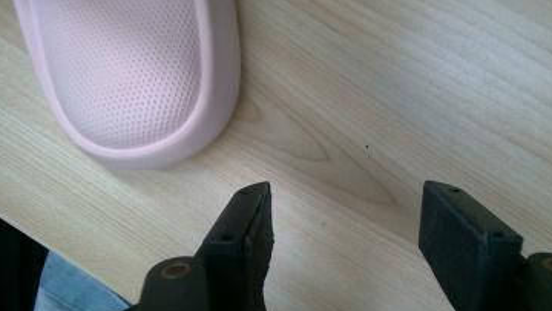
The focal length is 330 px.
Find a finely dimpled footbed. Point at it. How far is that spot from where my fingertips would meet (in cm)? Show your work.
Where the fingertips would meet: pixel (346, 201), depth ~ 11.2 cm
Finely dimpled footbed: pixel (126, 68), depth ~ 13.4 cm
Forward = object depth - fingertip depth = 13.4 - 11.2 = 2.2 cm
Right of the fingertips ~ -8.7 cm
Down from the fingertips ~ -5.3 cm
Distance = sqrt(forward**2 + right**2 + down**2) = sqrt(2.2**2 + (-8.7)**2 + (-5.3)**2) = 10.4 cm
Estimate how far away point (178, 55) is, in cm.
13.6
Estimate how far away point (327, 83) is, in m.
0.162
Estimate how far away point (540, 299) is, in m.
0.061
